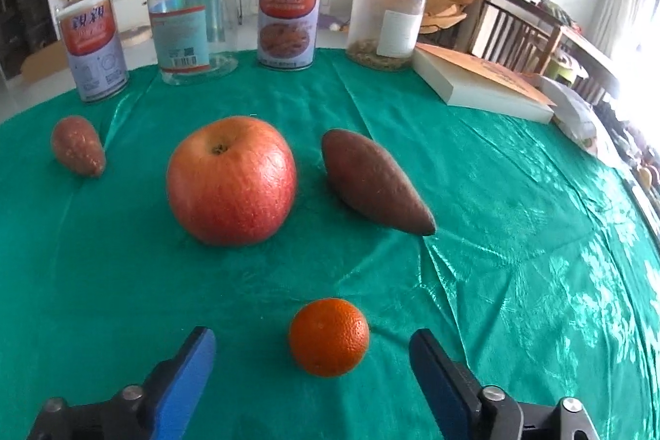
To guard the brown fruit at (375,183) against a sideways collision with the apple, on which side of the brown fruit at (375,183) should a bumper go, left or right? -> left
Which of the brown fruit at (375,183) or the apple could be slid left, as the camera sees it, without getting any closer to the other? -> the apple
